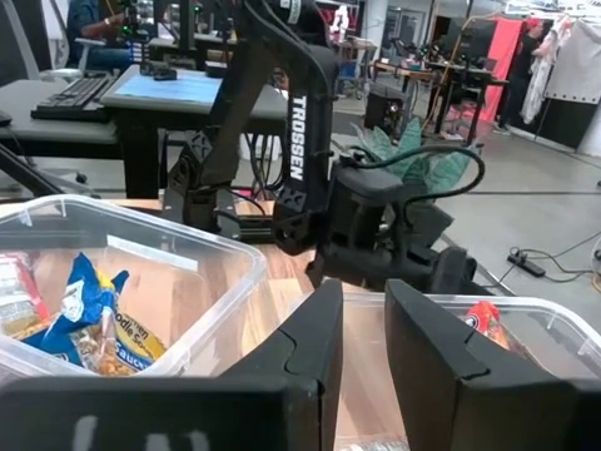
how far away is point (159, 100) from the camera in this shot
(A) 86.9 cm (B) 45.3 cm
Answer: (A)
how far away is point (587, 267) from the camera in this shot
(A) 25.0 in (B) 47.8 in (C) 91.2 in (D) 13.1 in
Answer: (C)
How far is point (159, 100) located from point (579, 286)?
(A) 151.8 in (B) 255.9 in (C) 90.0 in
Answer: (C)
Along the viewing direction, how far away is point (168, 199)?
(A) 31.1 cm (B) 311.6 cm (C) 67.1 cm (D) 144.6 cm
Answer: (C)
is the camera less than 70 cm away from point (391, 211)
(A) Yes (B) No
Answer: (A)
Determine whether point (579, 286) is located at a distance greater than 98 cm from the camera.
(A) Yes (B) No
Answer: (A)
